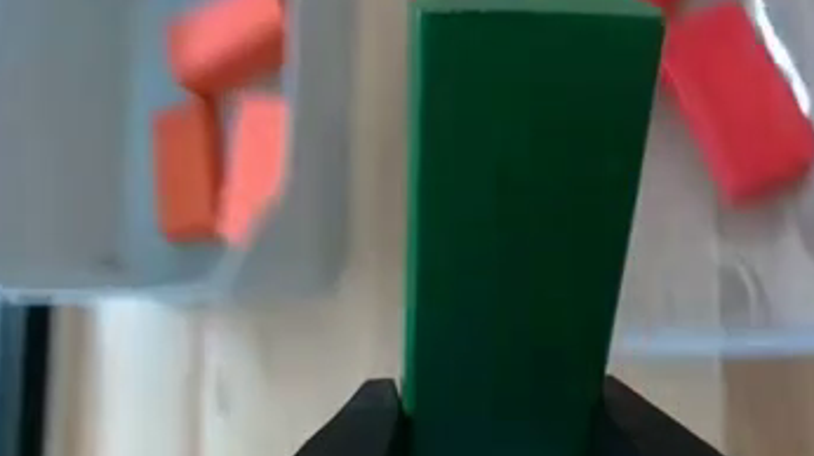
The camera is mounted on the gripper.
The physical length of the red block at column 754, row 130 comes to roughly 6.4cm.
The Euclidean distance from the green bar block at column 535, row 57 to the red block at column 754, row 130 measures 19.3cm.
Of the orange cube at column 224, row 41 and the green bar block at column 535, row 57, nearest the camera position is the green bar block.
